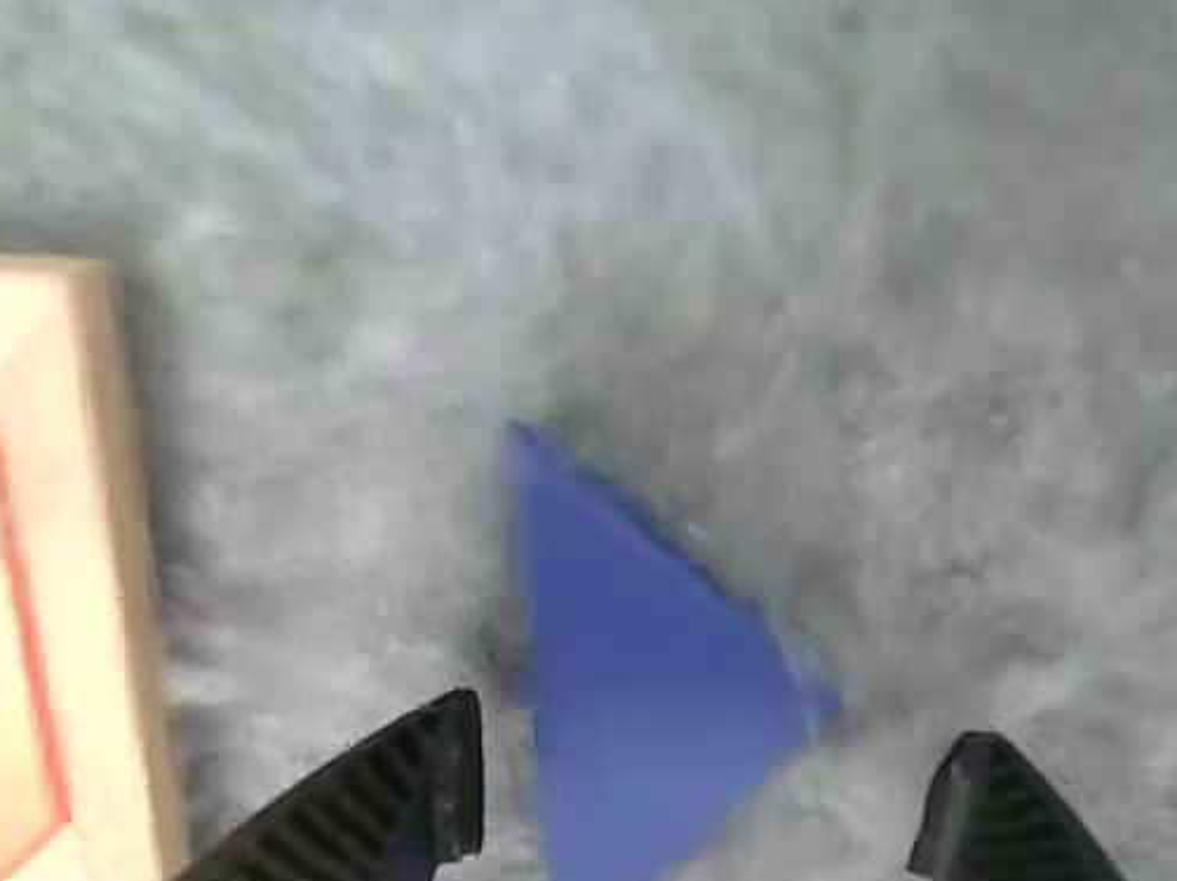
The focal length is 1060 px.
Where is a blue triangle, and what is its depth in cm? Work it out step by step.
Position in the image: (670, 705)
Endpoints: (531, 696), (814, 670)
Span in pixels = sqrt((814 - 531)**2 + (696 - 670)**2) = 284 px
True span ~ 3.0 cm
Depth = focal length * true span / span in pixels = 1060 * 3.0 / 284 = 11.2 cm
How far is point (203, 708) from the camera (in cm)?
13.2
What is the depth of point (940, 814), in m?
0.109
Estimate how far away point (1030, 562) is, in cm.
11.9
